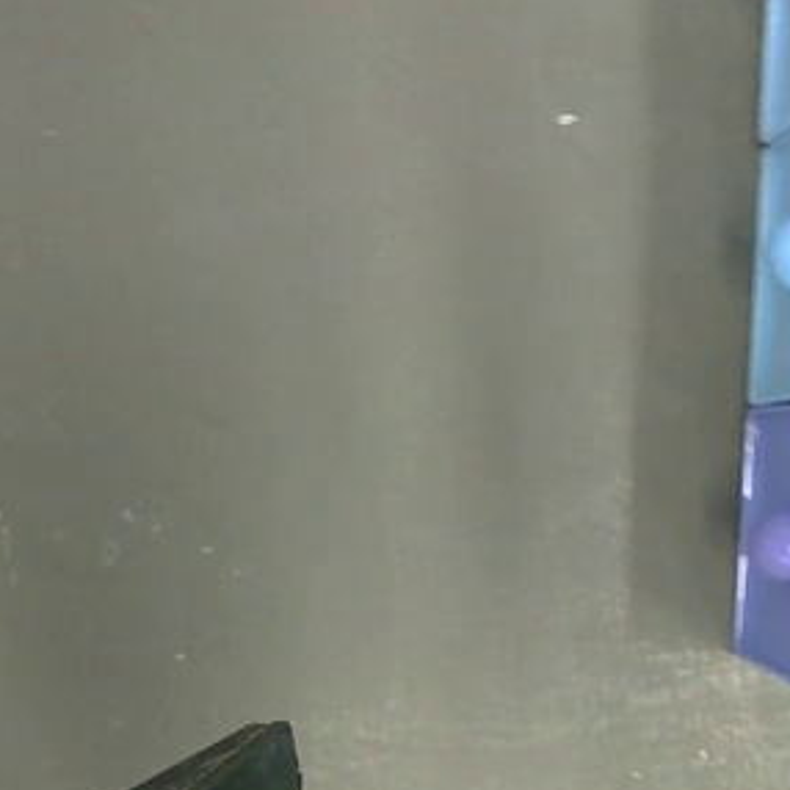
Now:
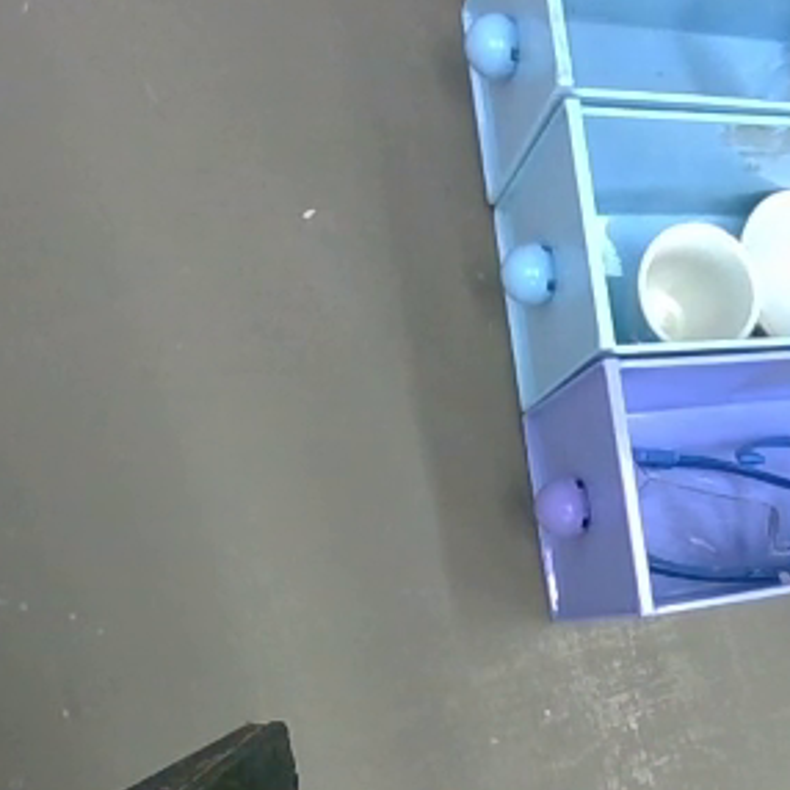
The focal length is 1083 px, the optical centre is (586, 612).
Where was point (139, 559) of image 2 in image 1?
[290, 498]
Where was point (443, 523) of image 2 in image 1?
[634, 518]
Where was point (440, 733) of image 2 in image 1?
[579, 753]
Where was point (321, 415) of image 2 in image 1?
[525, 368]
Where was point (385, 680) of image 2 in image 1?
[531, 684]
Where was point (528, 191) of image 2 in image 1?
out of view
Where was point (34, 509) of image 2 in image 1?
[185, 419]
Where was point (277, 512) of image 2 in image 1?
[453, 472]
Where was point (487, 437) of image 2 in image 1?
[706, 428]
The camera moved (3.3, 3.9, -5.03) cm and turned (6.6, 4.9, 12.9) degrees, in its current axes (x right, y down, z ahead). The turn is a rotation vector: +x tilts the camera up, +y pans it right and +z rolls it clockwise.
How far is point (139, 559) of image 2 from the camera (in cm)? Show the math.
In image 1: (290, 498)
Lens distortion: small
Corrected for the turn = (290, 498) rotated by (-6.6, -4.9, -12.9) degrees = (185, 702)
Shift in y = 702 - 559 = 143 px
Pixels from centre = 702 - 612 = 90 px
Depth = (focal length * move down - pixels from centre * move ahead) / shift = (1083 * 3.9 - 90 * (-5.03)) / 143 = (4223.7 - (-452.7)) / 143 = 4676.4 / 143 = 32.7 cm
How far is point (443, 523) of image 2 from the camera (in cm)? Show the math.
In image 1: (634, 518)
Lens distortion: small
Corrected for the turn = (634, 518) rotated by (-6.6, -4.9, -12.9) degrees = (534, 644)
Shift in y = 644 - 523 = 121 px
Pixels from centre = 644 - 612 = 32 px
Depth = (focal length * move down - pixels from centre * move ahead) / shift = (1083 * 3.9 - 32 * (-5.03)) / 121 = (4223.7 - (-160.96)) / 121 = 4384.66 / 121 = 36.2 cm
